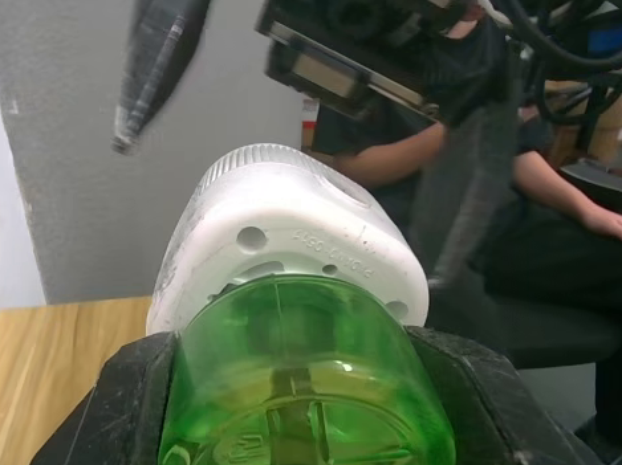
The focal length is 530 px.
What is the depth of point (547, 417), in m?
0.066
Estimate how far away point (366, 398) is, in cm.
7.0
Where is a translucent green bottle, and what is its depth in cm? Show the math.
Position in the image: (308, 447)
Edges: (166, 420), (446, 420)
Span in pixels = 446 - 166 = 280 px
Physical span ≈ 3.9 cm
Depth = focal length * physical span / span in pixels = 530 * 3.9 / 280 = 7.4 cm
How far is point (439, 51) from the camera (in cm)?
14.3
